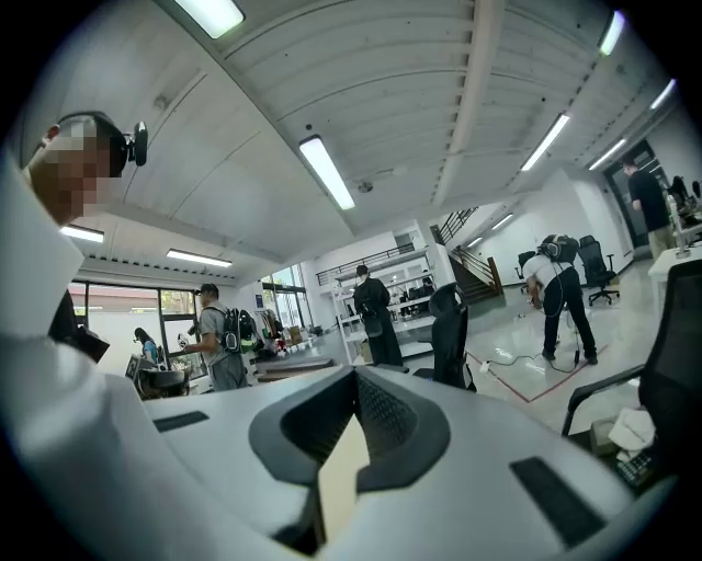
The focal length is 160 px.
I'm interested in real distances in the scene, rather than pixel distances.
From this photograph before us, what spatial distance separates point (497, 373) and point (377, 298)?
1.80 metres

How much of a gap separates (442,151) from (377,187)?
1115 millimetres

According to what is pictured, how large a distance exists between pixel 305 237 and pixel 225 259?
1906 millimetres

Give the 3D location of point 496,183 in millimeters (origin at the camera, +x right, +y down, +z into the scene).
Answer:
(3131, -2221, 2628)

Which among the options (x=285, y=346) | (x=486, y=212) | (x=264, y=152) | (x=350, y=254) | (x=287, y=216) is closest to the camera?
(x=264, y=152)

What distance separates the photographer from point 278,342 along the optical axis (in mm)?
5043

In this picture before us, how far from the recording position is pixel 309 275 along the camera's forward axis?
631.4 cm

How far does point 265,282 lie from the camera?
5.38m

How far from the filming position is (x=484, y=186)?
2742mm

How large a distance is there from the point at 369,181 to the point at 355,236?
58.33 inches

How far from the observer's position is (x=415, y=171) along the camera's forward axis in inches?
85.83

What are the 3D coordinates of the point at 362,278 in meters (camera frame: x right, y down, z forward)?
(0.135, -0.084, 2.488)

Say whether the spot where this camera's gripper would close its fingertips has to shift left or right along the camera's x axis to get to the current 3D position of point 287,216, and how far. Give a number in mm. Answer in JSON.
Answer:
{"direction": "left", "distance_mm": 1089}

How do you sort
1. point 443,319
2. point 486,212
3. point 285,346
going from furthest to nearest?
point 285,346, point 486,212, point 443,319

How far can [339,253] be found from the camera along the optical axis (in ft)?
20.78

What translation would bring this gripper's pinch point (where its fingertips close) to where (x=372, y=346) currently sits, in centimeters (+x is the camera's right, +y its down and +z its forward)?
(28.1, 85.9, 222.0)

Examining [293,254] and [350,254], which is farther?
[350,254]

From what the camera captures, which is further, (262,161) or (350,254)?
(350,254)

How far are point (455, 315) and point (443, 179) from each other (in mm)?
2667

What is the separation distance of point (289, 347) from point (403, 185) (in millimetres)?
5595

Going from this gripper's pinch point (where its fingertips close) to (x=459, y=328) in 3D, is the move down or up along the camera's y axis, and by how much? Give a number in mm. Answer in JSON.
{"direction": "down", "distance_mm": 217}

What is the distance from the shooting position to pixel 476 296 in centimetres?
490.3

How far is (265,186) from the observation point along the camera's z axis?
1.79m

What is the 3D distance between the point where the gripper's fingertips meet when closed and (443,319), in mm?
827

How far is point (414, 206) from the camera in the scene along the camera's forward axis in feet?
10.52

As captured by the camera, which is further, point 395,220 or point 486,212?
point 486,212

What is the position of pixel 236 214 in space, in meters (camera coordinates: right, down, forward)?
(-1.739, -1.045, 2.054)
